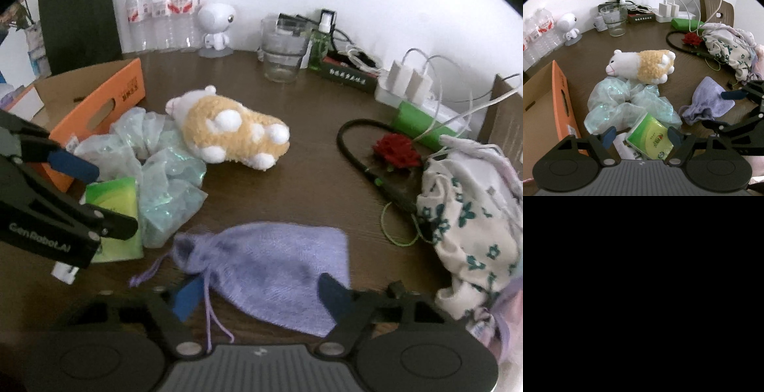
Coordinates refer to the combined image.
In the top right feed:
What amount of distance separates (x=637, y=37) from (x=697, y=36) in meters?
0.192

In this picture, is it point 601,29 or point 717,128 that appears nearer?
point 717,128

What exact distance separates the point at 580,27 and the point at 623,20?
22.8cm

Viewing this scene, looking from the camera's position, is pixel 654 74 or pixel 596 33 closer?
pixel 654 74

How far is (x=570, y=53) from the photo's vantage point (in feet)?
1.019

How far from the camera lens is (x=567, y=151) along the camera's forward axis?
0.060 meters

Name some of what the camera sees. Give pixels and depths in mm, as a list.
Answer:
- white robot figurine [569, 28]: 285 mm
- white tube [621, 145]: 149 mm
- green case [685, 25]: 328 mm
- orange cardboard box [560, 93]: 169 mm
- crumpled pale green plastic bag [625, 105]: 157 mm
- green tissue pack [650, 141]: 146 mm

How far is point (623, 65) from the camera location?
7.27 inches

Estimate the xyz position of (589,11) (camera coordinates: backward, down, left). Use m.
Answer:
(-0.314, -0.370, 0.220)

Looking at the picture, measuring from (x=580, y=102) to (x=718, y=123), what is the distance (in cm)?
25.9

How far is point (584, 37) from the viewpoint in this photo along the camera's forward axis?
0.352 meters

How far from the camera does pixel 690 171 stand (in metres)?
0.047

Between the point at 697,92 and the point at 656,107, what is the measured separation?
0.095 m

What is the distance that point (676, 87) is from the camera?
0.227 m

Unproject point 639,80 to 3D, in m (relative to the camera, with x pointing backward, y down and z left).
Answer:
(-0.185, -0.035, 0.005)

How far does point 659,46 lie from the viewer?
0.294 m

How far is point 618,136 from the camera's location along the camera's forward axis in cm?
15.5

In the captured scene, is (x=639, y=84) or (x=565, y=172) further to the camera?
(x=639, y=84)
